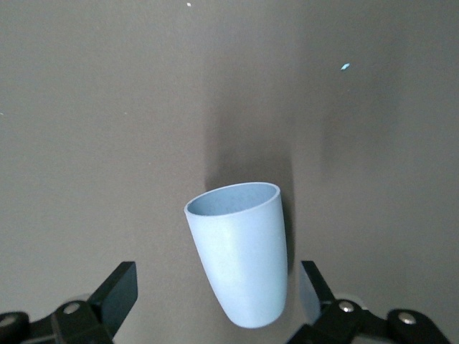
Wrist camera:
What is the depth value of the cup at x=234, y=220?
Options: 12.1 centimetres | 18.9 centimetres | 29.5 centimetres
18.9 centimetres

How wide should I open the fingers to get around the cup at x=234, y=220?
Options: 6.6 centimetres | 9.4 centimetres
6.6 centimetres

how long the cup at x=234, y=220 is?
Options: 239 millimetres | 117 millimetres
117 millimetres

